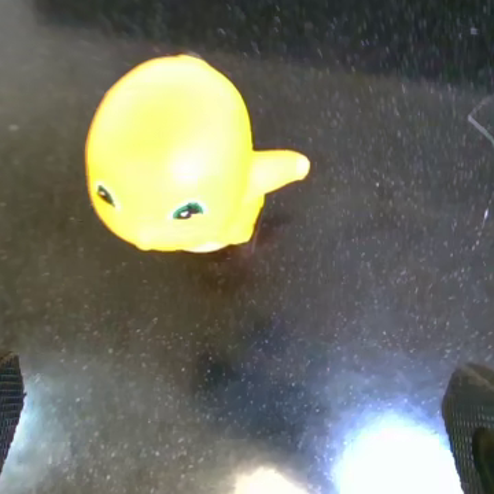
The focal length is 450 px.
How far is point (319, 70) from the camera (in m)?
0.287
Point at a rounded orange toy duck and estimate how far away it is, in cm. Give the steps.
Position in the image: (181, 179)
Edge pixels: (113, 230), (242, 101)
Apparent size = √((242 - 113)² + (230 - 101)²) = 182 px
Actual size ≈ 6.4 cm
Distance from the camera = focal length × actual size / apparent size = 450 × 6.4 / 182 = 15.8 cm
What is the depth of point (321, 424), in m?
0.247
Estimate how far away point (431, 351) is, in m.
0.247
